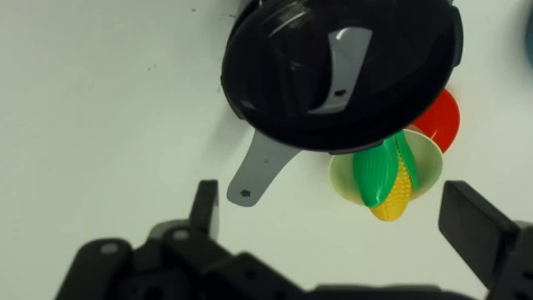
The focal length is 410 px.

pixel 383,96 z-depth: 21.6 centimetres
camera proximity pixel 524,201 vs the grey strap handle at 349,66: the grey strap handle at 349,66
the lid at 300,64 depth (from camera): 19.6 centimetres
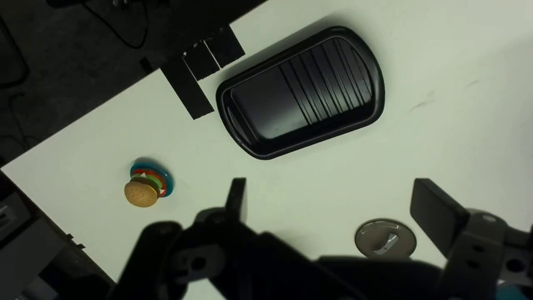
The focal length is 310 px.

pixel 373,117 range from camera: 45.5 centimetres
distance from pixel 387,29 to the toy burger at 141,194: 54.0 centimetres
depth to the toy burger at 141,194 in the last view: 63.2 centimetres
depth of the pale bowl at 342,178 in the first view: 31.9 centimetres
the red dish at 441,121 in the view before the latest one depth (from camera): 30.5 centimetres
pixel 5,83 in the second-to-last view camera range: 31.7 centimetres
